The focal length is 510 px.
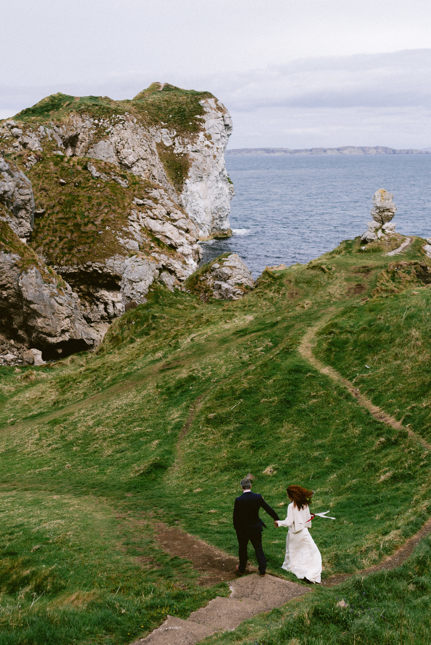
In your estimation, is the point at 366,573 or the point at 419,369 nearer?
the point at 366,573

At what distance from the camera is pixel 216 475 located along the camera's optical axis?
85.7 feet

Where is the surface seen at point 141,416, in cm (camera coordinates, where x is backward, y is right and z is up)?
(-3501, -497, -630)

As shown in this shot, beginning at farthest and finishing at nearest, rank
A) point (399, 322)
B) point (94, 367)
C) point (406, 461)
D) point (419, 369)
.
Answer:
point (94, 367) > point (399, 322) > point (419, 369) > point (406, 461)

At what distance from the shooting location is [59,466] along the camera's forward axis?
104 ft

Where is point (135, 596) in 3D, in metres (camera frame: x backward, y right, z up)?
(-14.03, -2.11, -7.19)

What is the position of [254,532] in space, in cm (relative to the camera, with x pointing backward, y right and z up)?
(-1493, 113, -593)

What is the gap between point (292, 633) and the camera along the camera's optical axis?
10.4 m

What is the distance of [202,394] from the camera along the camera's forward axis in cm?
3479

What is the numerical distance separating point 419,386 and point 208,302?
34.1 m

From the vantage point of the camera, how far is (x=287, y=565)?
1519 centimetres

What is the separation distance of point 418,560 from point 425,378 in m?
14.8

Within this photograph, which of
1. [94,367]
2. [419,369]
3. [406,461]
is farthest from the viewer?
[94,367]

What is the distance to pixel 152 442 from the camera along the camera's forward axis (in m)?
31.6

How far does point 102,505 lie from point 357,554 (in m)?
13.2

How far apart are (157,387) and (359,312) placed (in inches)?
626

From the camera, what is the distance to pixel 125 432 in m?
33.7

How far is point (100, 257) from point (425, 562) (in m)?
63.9

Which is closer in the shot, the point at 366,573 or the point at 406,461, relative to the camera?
the point at 366,573

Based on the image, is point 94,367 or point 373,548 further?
point 94,367

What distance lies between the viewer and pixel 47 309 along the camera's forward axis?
58.9 meters

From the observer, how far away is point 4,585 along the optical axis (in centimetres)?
1557

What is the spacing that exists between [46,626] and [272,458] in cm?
1562
